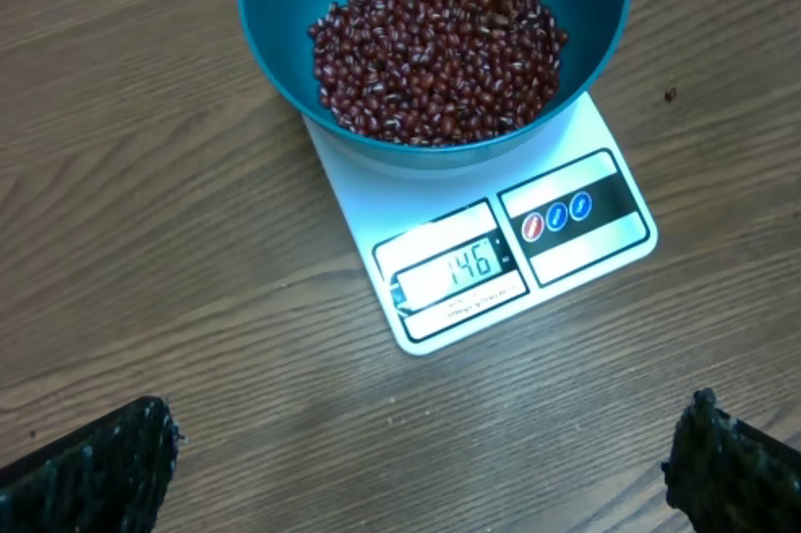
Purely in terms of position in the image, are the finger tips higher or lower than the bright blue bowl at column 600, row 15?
lower
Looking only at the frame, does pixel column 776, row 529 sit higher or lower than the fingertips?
lower
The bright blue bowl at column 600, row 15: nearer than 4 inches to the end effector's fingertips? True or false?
false
